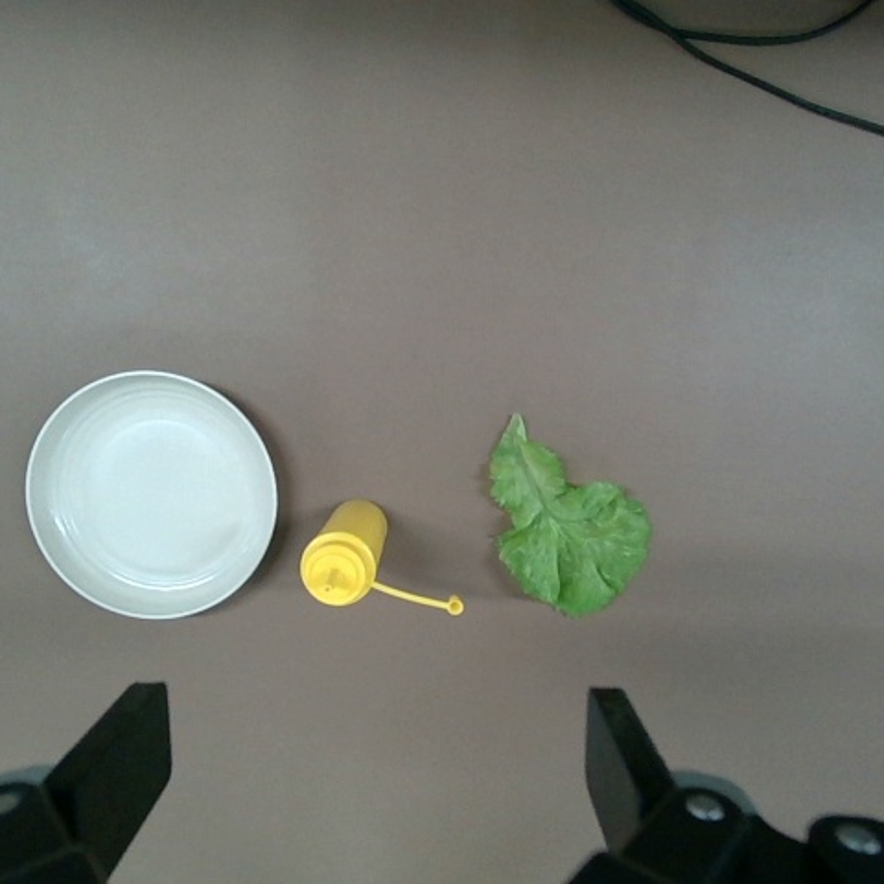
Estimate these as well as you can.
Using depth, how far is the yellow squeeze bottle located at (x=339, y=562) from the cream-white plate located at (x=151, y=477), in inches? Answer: 9.1 in.
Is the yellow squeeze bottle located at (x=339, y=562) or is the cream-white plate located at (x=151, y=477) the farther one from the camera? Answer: The cream-white plate.
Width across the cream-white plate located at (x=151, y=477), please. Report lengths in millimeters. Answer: 196 mm.
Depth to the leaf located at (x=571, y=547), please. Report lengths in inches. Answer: 22.4 in.
